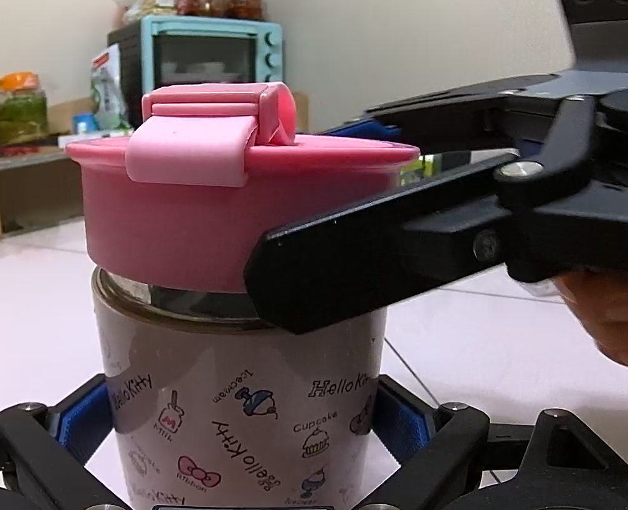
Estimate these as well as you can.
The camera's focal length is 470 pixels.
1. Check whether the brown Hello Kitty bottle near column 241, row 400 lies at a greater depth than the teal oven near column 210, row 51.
Nope.
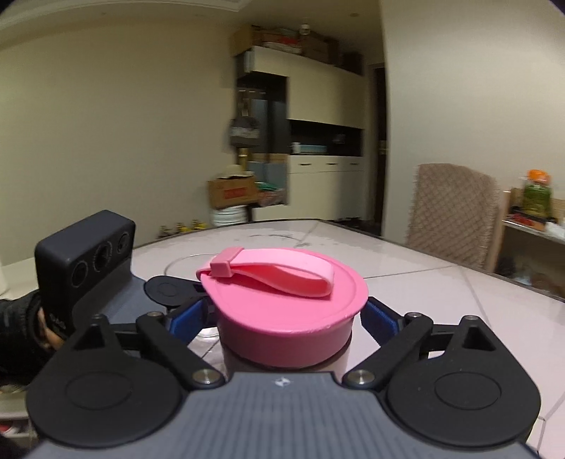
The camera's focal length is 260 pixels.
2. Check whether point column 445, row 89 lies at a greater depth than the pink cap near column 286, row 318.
Yep.
